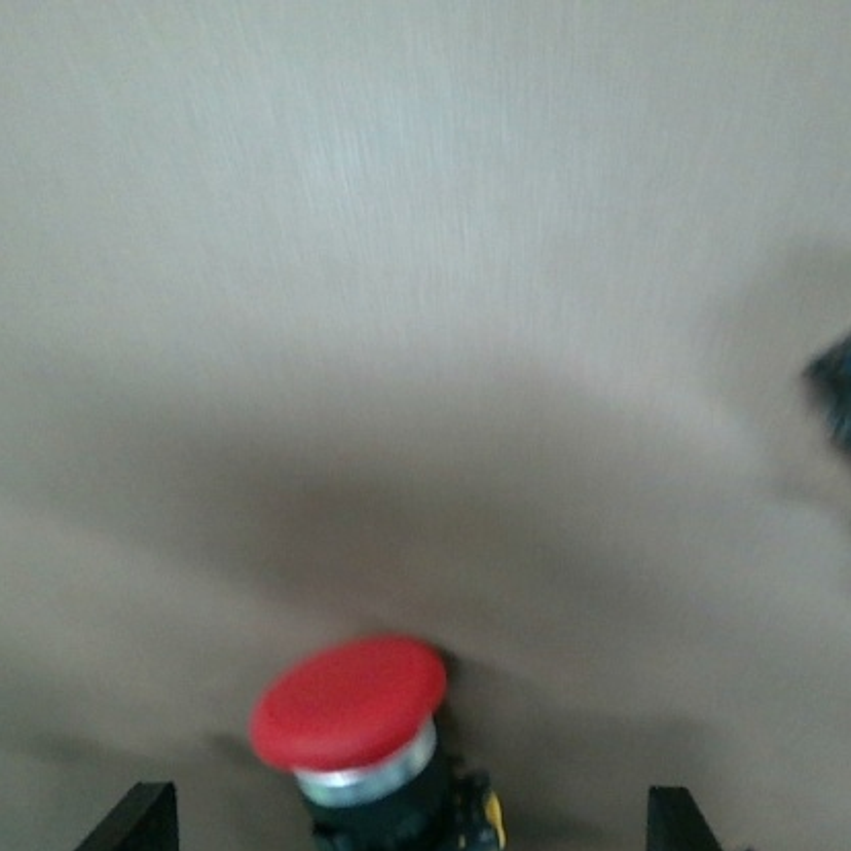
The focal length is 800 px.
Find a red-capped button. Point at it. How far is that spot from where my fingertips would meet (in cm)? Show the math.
Where the fingertips would meet: pixel (414, 803), depth ≈ 16.4 cm
Red-capped button: pixel (350, 704), depth ≈ 15.5 cm
Ahead = object depth - fingertip depth = 15.5 - 16.4 = -0.9 cm
Right of the fingertips ≈ -1.2 cm
Down from the fingertips ≈ -2.3 cm
Distance = √(ahead² + right² + down²) = √((-0.9)² + (-1.2)² + (-2.3)²) = 2.7 cm
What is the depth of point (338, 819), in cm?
15.6
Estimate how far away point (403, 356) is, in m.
0.155
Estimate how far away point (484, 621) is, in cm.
17.1
